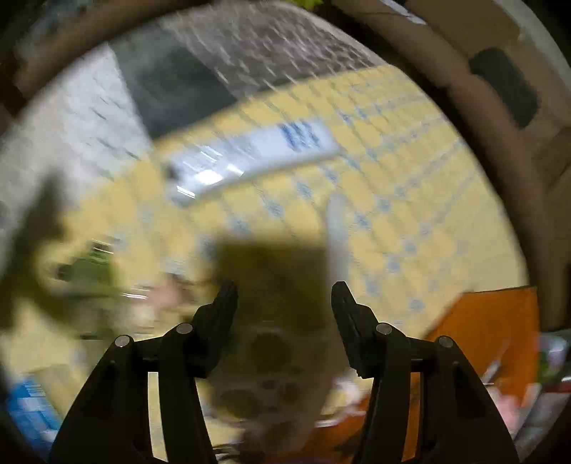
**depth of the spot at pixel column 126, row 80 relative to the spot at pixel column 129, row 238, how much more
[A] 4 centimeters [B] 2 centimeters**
A

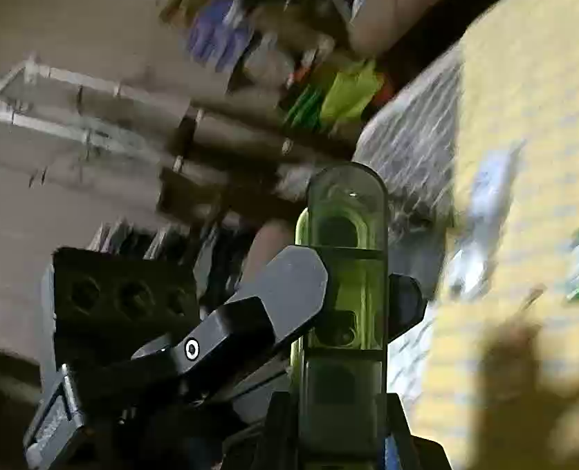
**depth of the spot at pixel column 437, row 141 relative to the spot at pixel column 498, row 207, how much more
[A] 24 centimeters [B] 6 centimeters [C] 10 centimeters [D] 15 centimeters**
D

